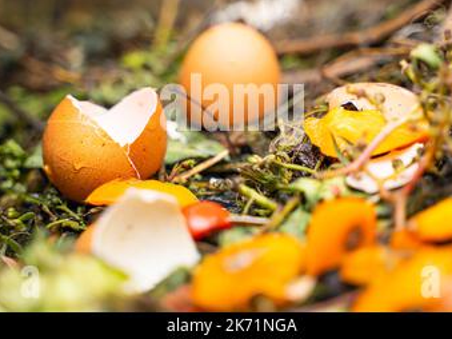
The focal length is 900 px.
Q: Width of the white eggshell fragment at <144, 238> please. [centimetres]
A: About 3.4 cm across.
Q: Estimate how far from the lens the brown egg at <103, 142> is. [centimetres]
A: Maybe 34.7 cm.
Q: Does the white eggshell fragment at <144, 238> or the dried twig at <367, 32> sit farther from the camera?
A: The dried twig lies farther out.
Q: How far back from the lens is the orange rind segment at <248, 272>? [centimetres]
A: That's 25.6 cm.
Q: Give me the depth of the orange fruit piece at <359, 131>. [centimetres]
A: Approximately 32.2 cm.
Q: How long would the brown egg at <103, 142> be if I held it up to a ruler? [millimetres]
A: It measures roughly 50 mm.
